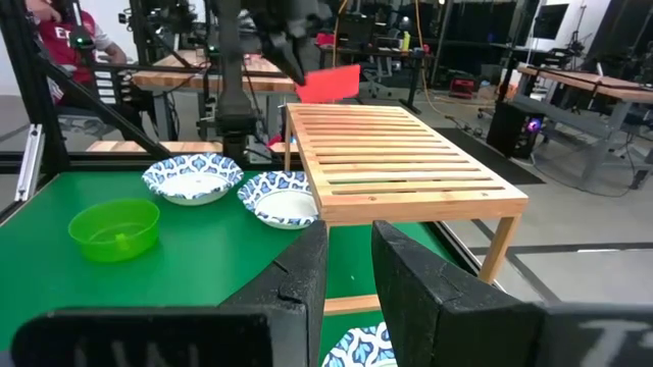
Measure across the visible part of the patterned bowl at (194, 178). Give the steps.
True span ≈ 15.5 cm
Opposite edges: (147, 184), (243, 175)
Span in pixels = √((243 − 147)² + (184 − 175)²) = 96 px
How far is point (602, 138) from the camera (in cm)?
249.2
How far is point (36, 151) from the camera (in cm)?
54.0
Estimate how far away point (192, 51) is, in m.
1.397
